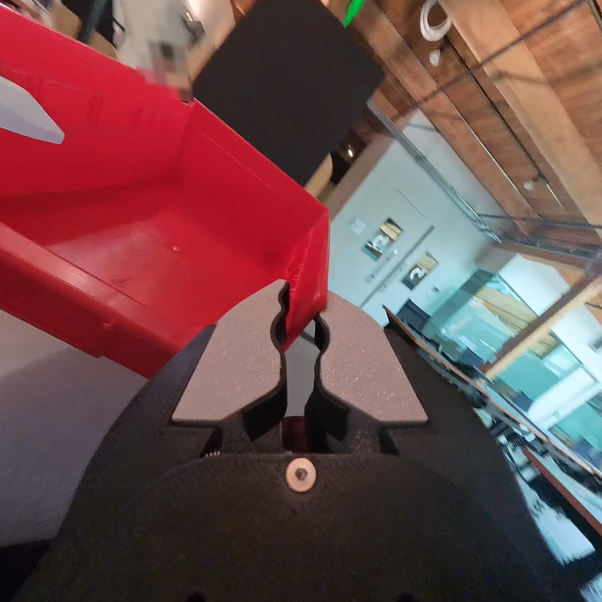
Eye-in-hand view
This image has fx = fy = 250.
Which sits further from the lens, the spot at pixel (567, 283) or the spot at pixel (514, 60)?
the spot at pixel (567, 283)
Compute the norm of the vector from the spot at pixel (567, 283) to the spot at pixel (329, 301). Measure in millimetres.
about 6844 mm
Give me the direct distance from the spot at pixel (514, 60) to the spot at pixel (40, 88). Measure in millimetres.
about 3846 mm
Check: the spot at pixel (40, 88) nearer than 70 mm to camera? Reply YES or NO.
NO
What's the camera's distance to the spot at pixel (579, 440)? Measure in millimetres.
about 4542 mm
How much further from the camera does the spot at pixel (14, 211) appear to be than the spot at pixel (329, 301)? Measure in millimetres.
about 56 mm
